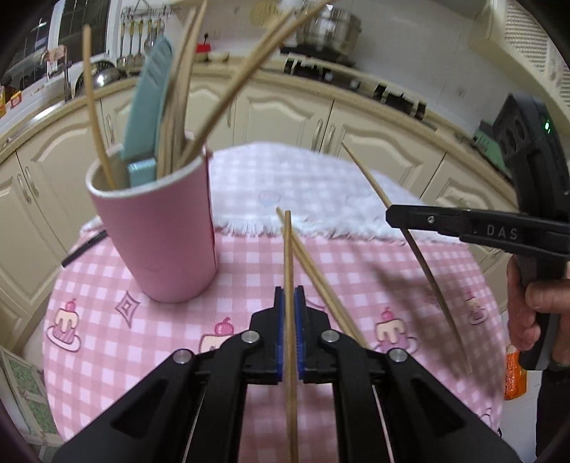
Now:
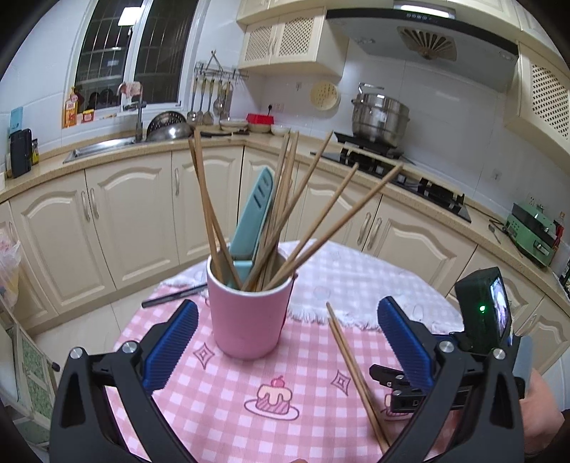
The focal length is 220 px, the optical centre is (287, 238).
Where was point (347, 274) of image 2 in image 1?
[299, 175]
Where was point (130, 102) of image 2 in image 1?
[55, 67]
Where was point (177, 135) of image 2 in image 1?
[106, 82]
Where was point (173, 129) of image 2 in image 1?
[101, 77]
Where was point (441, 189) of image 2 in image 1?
[400, 99]
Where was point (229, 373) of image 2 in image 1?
[160, 326]
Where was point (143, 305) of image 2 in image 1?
[64, 264]
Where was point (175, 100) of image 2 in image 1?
[103, 51]
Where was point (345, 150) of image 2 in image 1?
[289, 63]
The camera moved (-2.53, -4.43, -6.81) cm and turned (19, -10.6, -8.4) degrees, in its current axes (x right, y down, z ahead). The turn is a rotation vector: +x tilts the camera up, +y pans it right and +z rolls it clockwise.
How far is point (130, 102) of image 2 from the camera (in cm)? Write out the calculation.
In image 1: (55, 67)
Lens distortion: too large to triangulate
Depth ≈ 86.7 cm
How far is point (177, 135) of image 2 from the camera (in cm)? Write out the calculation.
In image 1: (106, 82)
Lens distortion: too large to triangulate
Depth ≈ 95.1 cm
